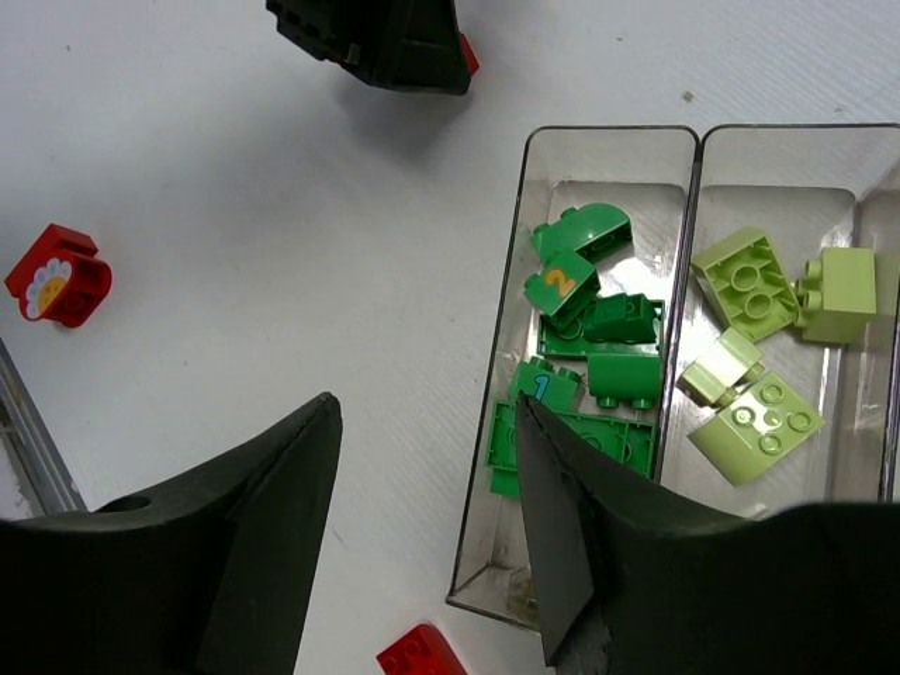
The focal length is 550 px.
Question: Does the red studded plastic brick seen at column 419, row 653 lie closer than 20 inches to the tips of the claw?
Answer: yes

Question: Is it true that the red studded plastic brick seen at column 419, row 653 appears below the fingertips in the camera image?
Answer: yes

